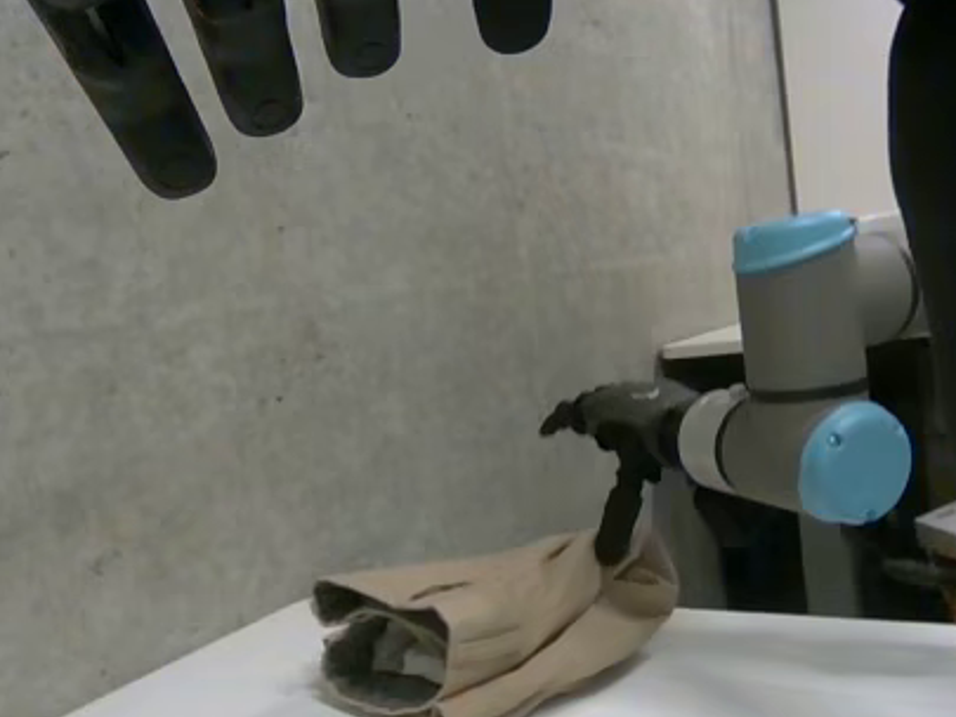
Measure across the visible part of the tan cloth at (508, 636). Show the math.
True size ≈ 26.0 cm
Opposite edges: (323, 669), (674, 607)
Size in pixels = √((674 - 323)² + (669 - 607)²) = 356 px
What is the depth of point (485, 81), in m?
1.32
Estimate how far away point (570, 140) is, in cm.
153.0
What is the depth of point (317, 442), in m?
1.00
